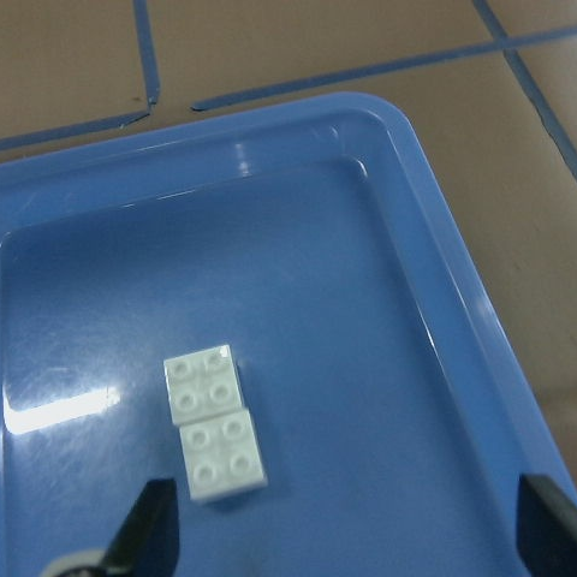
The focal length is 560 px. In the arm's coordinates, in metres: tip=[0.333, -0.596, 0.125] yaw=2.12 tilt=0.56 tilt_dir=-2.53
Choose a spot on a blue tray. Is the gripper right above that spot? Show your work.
Blue tray: pixel (285, 233)
Going straight down, the gripper lands at: (340, 516)
Error right in the picture: about -0.026 m
Error up in the picture: about 0.157 m
Picture right, in the arm's axes = (cos(yaw), sin(yaw)) = (cos(2.12), sin(2.12)) = (-0.522, 0.853)
Picture up, in the arm's axes = (-sin(yaw), cos(yaw)) = (-0.853, -0.522)
Move = error right * picture right + error up * picture up = -0.026 * (-0.522, 0.853) + 0.157 * (-0.853, -0.522) = (-0.120, -0.104) m
Target = tip + move = (0.333, -0.596) + (-0.120, -0.104) = (0.213, -0.700) m
Distance to move = sqrt((-0.120)^2 + (-0.104)^2) = 0.159 m
Lined up (within 0.02 m)? 0.159 >= 0.02, so no
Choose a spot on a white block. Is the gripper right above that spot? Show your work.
White block: pixel (221, 453)
Going straight down, the gripper lands at: (340, 516)
Error right in the picture: about -0.053 m
Error up in the picture: about 0.026 m
Picture right, in the arm's axes = (cos(yaw), sin(yaw)) = (cos(2.12), sin(2.12)) = (-0.522, 0.853)
Picture up, in the arm's axes = (-sin(yaw), cos(yaw)) = (-0.853, -0.522)
Move = error right * picture right + error up * picture up = -0.053 * (-0.522, 0.853) + 0.026 * (-0.853, -0.522) = (0.005, -0.059) m
Target = tip + move = (0.333, -0.596) + (0.005, -0.059) = (0.338, -0.655) m
Distance to move = sqrt(0.005^2 + (-0.059)^2) = 0.059 m
Lined up (within 0.02 m)? 0.059 >= 0.02, so no
